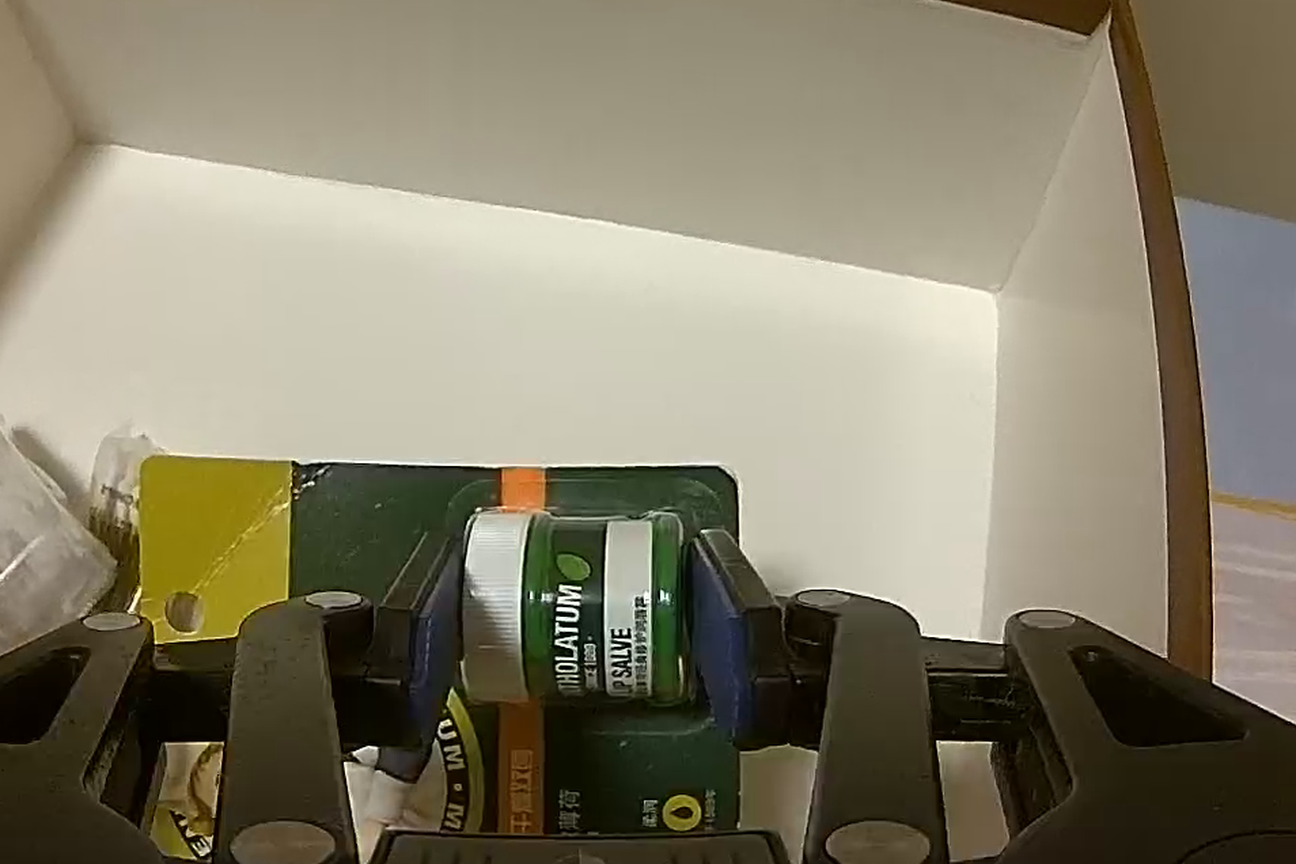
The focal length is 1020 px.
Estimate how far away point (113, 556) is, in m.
0.233
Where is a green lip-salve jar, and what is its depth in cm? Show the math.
Position in the image: (569, 613)
Edges: (574, 516), (574, 701)
Size in the image = 701 − 516 = 185 px
Real size ≈ 2.6 cm
Distance = focal length × real size ÷ size in the image = 1020 × 2.6 ÷ 185 = 14.3 cm
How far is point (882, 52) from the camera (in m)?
0.234
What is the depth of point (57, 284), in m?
0.318
